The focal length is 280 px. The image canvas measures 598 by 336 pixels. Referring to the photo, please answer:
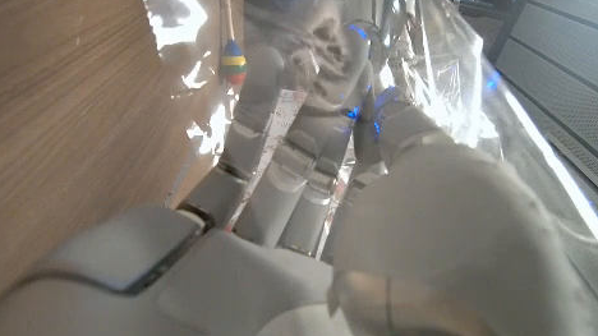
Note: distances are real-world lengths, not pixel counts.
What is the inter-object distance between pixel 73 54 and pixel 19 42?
0.152ft

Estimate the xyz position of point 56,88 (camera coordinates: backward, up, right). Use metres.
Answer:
(-0.235, 0.055, -0.185)

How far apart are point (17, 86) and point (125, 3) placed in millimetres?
152

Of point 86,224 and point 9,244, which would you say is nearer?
point 9,244

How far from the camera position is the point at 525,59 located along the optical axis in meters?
1.68

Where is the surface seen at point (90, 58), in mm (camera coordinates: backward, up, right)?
(-268, 89, -183)

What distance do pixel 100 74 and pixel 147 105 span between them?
0.09 metres

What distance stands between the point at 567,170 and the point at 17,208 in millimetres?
1883

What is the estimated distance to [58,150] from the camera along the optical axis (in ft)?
0.79

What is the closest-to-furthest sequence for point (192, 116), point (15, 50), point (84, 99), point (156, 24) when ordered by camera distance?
point (15, 50) < point (84, 99) < point (156, 24) < point (192, 116)

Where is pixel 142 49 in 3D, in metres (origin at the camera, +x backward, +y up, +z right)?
(-0.350, 0.127, -0.180)

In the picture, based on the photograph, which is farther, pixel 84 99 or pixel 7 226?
pixel 84 99

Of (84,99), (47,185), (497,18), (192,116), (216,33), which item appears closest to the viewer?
(47,185)

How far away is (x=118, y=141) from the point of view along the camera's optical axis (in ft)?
1.05

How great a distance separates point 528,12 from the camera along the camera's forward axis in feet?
5.57

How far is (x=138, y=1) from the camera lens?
33.5 centimetres

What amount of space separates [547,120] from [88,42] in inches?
77.23

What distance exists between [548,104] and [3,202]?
204.8 cm

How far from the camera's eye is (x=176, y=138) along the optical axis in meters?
0.48

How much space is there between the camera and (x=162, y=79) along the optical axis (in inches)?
16.05

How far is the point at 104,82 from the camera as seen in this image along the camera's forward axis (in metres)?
0.29

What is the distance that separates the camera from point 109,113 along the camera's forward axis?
0.988 ft

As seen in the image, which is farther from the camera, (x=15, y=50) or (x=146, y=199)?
(x=146, y=199)
